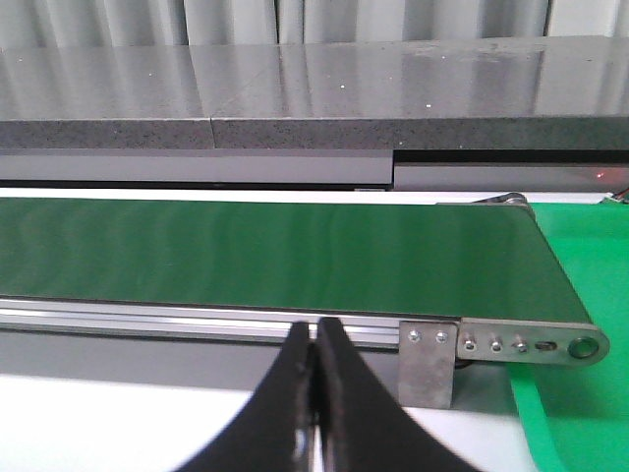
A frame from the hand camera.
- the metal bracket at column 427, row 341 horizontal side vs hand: right
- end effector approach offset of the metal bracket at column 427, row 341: 153 millimetres
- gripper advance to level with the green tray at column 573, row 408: 152 millimetres
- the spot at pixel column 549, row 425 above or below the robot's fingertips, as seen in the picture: below
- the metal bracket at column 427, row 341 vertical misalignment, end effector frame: down by 98 millimetres
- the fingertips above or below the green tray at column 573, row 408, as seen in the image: above
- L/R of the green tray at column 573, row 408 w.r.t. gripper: right
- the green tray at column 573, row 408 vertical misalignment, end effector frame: down by 147 millimetres
